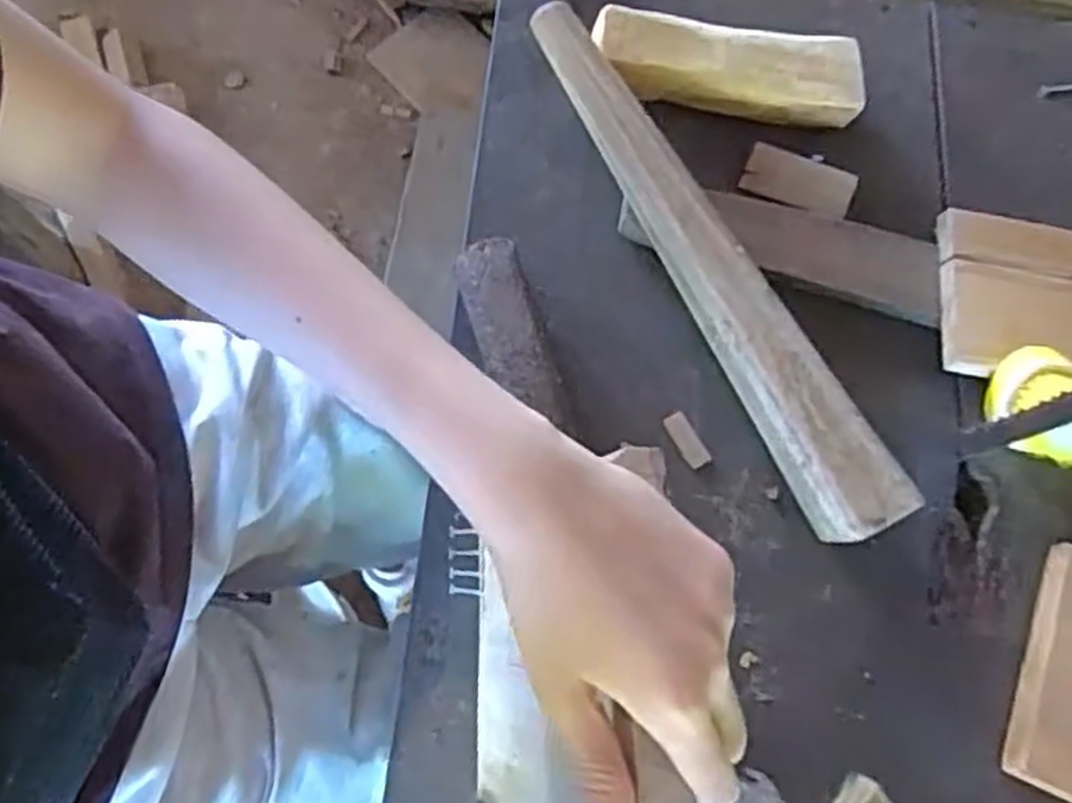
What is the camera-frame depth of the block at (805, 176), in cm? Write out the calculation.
Opposite edges: (744, 165), (853, 199)
True span across the view ~ 7.6 cm
Span in the image = sqrt((853 - 744)**2 + (199 - 165)**2) = 114 px
Focal length ~ 880 px
Distance from the camera = focal length * true span / span in the image = 880 * 7.6 / 114 = 58.7 cm
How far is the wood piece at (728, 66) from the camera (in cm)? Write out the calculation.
Opposite edges: (592, 42), (865, 79)
True span across the view ~ 18.4 cm
Span in the image = sqrt((865 - 592)**2 + (79 - 42)**2) = 275 px
Distance from the camera = focal length * true span / span in the image = 880 * 18.4 / 275 = 58.9 cm
